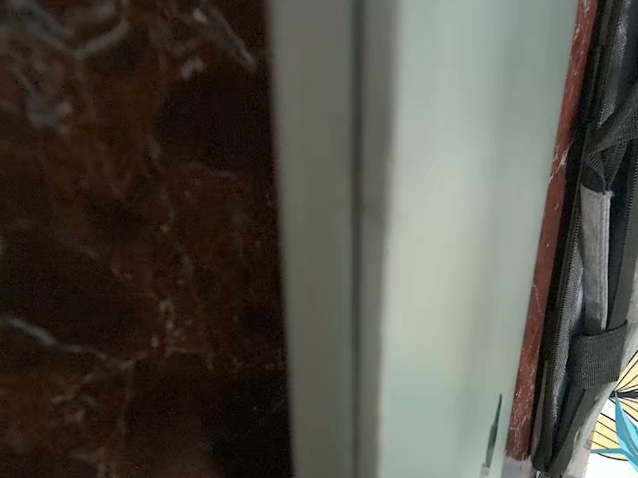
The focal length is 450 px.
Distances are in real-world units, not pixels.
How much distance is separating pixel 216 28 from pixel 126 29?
16 mm

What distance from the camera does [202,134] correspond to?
9.5cm

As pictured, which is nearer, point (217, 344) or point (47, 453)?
point (47, 453)

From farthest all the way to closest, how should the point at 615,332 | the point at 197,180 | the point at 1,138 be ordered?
the point at 615,332 > the point at 197,180 > the point at 1,138

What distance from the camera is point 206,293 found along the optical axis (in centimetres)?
10.1

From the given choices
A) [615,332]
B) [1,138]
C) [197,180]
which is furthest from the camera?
[615,332]

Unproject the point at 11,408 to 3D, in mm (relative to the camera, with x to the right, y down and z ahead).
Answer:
(-48, 26, 79)

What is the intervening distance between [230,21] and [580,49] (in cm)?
20.6

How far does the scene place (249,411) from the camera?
0.114 metres

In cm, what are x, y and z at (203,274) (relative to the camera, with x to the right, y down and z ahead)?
(-2.3, 0.7, 10.0)

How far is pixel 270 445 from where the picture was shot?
121mm

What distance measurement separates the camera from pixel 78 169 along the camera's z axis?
8.1cm

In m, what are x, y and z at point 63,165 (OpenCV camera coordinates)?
(-0.038, -0.010, 0.080)

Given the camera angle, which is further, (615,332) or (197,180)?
(615,332)

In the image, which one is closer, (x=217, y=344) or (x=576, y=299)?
(x=217, y=344)

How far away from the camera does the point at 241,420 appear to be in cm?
11.3

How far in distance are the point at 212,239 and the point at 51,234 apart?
2.8cm

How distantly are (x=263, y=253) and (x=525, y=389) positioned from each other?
0.249 meters

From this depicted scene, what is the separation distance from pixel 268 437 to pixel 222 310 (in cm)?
3.9

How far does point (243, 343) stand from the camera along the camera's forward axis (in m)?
0.109

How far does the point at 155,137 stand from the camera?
8.9cm

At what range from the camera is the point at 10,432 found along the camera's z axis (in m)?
0.080
